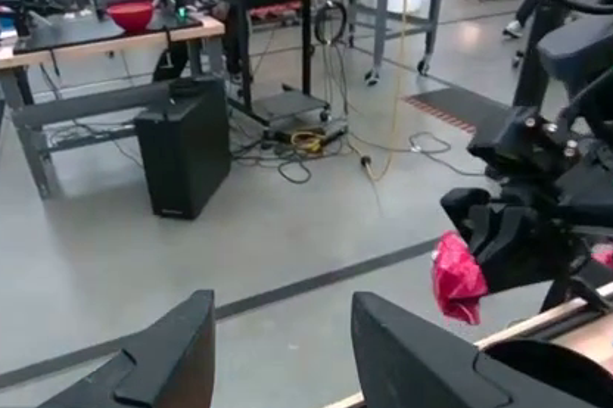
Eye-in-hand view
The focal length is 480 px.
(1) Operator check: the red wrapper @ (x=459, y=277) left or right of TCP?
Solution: right
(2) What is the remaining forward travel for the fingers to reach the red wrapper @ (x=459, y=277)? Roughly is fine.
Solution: 0.20 meters
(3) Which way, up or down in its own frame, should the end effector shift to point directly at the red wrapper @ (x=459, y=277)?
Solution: down
